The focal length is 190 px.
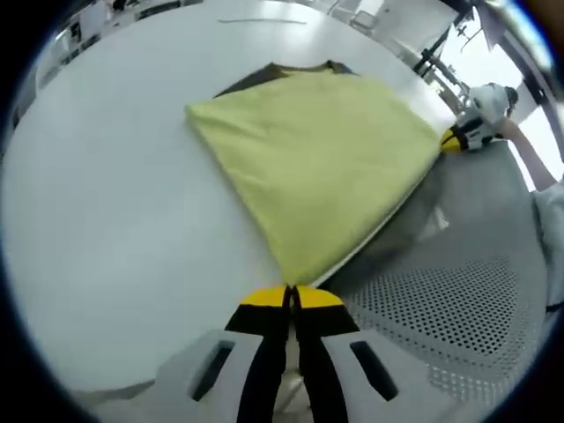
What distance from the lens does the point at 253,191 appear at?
0.459 ft

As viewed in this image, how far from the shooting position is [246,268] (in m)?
0.122

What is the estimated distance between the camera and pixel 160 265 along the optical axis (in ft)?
0.345

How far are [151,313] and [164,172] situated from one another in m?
0.112

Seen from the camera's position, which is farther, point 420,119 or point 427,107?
point 427,107

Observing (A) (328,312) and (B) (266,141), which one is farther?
(B) (266,141)

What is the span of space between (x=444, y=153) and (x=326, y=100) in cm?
28.9

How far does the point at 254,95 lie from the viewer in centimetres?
17.7

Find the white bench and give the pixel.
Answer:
(105, 220)

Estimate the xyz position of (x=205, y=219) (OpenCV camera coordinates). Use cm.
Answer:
(-6.0, 0.9, 12.6)

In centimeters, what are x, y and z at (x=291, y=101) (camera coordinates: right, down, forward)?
(0.2, -11.9, 18.7)

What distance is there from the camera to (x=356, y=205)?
15.5 cm

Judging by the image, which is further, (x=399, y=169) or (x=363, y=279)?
(x=399, y=169)

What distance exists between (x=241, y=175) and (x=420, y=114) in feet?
1.374

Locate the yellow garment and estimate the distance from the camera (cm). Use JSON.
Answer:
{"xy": [317, 167], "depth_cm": 15.8}

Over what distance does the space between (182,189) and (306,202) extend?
98 millimetres

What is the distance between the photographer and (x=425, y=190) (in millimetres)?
217

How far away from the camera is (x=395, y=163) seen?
19.0 cm

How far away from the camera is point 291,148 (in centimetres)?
16.0
